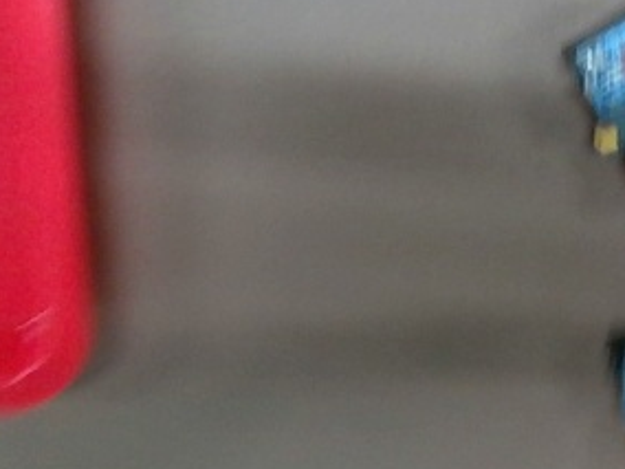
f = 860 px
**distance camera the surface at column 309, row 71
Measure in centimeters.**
About 32.7 cm.

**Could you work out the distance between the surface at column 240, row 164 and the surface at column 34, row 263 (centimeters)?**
approx 9.0 cm

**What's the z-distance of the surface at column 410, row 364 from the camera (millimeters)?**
It's roughly 362 mm from the lens.

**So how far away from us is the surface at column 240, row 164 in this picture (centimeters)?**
Somewhere near 34.0 cm.

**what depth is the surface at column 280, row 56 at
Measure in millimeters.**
326 mm or so.

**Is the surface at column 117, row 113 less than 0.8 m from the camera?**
Yes.

